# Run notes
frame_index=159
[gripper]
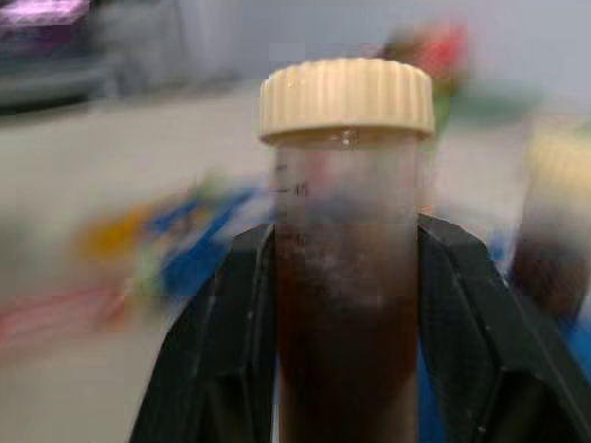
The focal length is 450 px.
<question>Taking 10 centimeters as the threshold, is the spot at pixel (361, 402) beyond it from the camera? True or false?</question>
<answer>false</answer>
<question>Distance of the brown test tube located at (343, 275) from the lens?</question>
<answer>8 centimeters or so.</answer>
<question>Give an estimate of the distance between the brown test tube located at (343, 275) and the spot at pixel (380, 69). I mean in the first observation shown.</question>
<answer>I get 4 centimeters.</answer>
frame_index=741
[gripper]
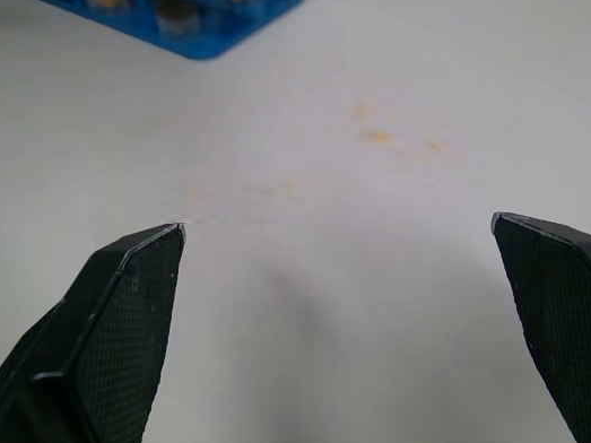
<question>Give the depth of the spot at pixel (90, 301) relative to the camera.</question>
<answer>I'd say 7 centimeters.</answer>
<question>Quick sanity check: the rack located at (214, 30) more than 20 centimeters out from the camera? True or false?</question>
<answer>true</answer>
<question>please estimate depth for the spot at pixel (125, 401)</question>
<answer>About 7 centimeters.</answer>
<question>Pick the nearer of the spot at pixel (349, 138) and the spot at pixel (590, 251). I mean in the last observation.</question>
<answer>It looks like the spot at pixel (590, 251) is nearer.</answer>
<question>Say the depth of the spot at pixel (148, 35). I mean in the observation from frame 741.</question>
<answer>31 centimeters from the camera.</answer>
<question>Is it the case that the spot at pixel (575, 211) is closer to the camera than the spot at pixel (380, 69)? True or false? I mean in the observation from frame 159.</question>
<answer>false</answer>
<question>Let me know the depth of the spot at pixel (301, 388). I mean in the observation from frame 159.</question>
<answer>That's 8 centimeters.</answer>
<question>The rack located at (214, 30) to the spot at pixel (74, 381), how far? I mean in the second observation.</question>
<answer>It's about 30 centimeters.</answer>
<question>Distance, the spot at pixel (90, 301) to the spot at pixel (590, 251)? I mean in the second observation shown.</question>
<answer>Roughly 8 centimeters.</answer>
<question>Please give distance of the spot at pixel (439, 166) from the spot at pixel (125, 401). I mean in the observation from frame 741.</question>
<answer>It's about 20 centimeters.</answer>
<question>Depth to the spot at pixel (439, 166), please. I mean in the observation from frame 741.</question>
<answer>Maybe 24 centimeters.</answer>
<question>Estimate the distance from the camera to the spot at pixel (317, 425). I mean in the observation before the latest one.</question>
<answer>8 centimeters, roughly.</answer>
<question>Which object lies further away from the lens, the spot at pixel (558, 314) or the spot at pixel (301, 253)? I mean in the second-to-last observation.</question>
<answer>That's the spot at pixel (558, 314).</answer>
